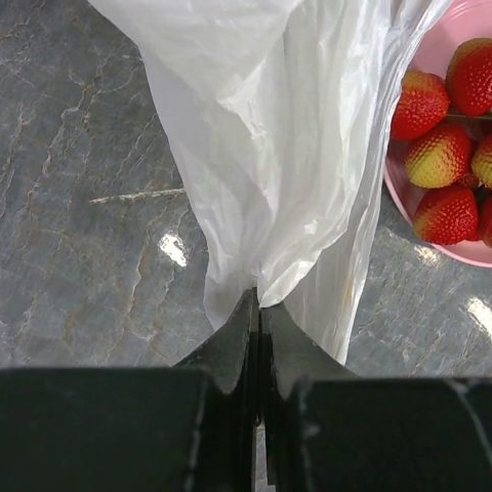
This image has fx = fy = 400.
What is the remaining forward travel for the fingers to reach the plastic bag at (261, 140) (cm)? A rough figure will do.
4cm
